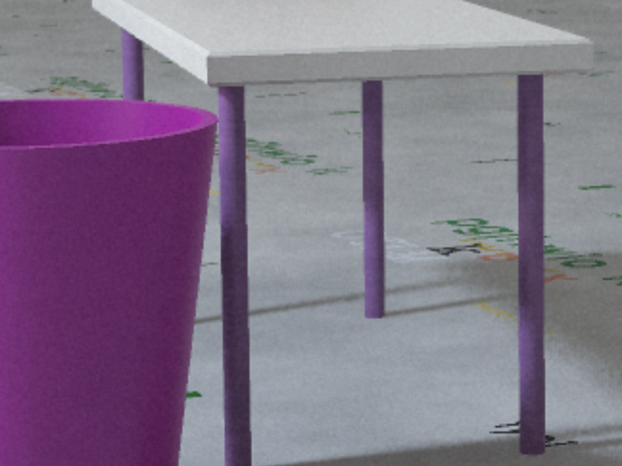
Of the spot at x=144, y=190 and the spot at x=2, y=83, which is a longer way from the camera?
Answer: spot at x=2, y=83
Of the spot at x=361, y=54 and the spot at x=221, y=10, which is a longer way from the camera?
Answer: spot at x=221, y=10
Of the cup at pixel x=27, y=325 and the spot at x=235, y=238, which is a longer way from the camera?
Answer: spot at x=235, y=238
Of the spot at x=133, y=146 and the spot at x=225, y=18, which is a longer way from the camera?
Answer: spot at x=225, y=18
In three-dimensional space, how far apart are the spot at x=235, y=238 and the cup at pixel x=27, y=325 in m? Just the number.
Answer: 0.098
